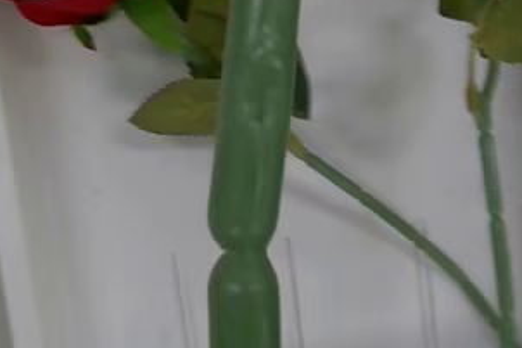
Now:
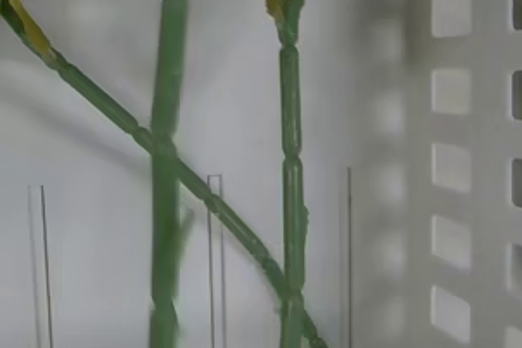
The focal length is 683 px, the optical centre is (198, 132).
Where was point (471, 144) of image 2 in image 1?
out of view
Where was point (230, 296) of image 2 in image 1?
[438, 312]
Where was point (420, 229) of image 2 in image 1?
out of view
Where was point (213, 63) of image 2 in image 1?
[410, 133]
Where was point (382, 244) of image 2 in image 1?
out of view
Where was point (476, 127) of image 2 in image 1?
out of view
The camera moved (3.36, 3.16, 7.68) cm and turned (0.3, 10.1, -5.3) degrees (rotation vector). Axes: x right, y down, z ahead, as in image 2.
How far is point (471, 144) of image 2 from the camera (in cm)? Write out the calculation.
In image 1: out of view, so can't triangulate
Estimated depth: about 21.0 cm
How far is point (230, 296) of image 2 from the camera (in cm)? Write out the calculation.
In image 1: (438, 312)
Lens distortion: small
With the camera's turn undone = (438, 312) rotated by (-0.3, -10.1, 5.3) degrees = (293, 323)
Parallax in x = 293 - 230 = 63 px
Pixels from centre = 293 - 198 = 95 px
Depth = (focal length * move right - pixels from centre * move ahead) / parallax = (683 * 3.36 - 95 * 7.68) / 63 = (2294.88 - 729.6) / 63 = 1565.28 / 63 = 24.8 cm
